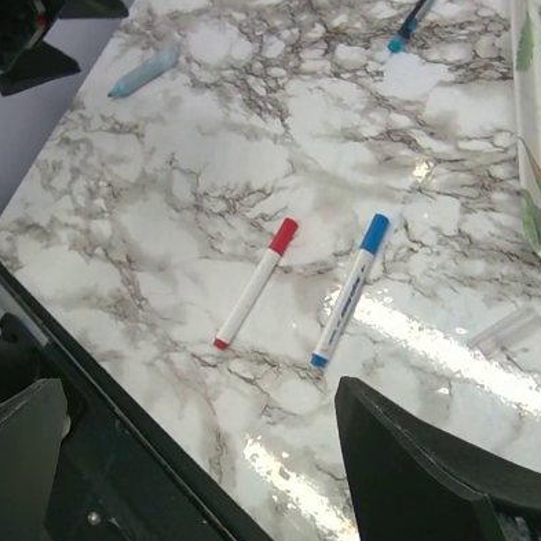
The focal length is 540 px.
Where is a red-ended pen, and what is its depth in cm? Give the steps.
Position in the image: (287, 231)
Edges: (219, 347), (292, 221)
Size in the image = √((292 - 219)² + (347 - 221)²) = 146 px
Actual size ≈ 12.1 cm
Distance = focal length · actual size / size in the image = 540 · 12.1 / 146 = 44.8 cm
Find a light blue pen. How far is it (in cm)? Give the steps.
Position in the image: (157, 64)
Edges: (109, 97), (178, 51)
Size in the image = √((178 - 109)² + (97 - 51)²) = 83 px
Actual size ≈ 10.2 cm
Distance = focal length · actual size / size in the image = 540 · 10.2 / 83 = 66.4 cm
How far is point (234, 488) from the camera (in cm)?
41.1
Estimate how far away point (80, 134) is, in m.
0.687
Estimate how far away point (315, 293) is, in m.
0.424
